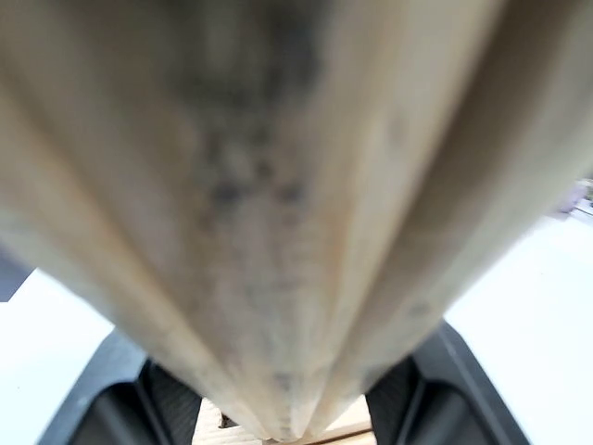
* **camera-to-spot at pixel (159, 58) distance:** 0.053m
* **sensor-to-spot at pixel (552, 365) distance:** 0.272m
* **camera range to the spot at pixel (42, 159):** 0.063m
